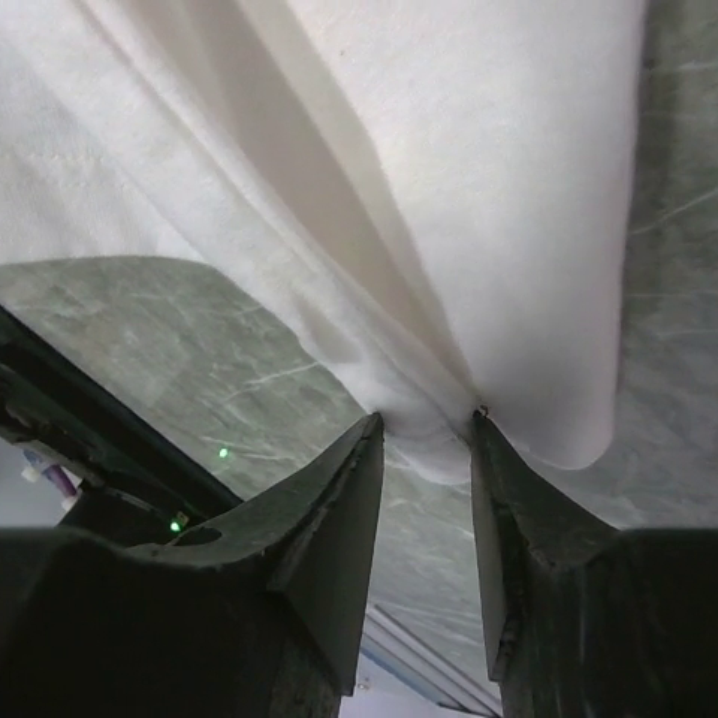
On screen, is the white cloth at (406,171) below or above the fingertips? above
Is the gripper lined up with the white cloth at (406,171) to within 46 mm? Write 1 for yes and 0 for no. 0
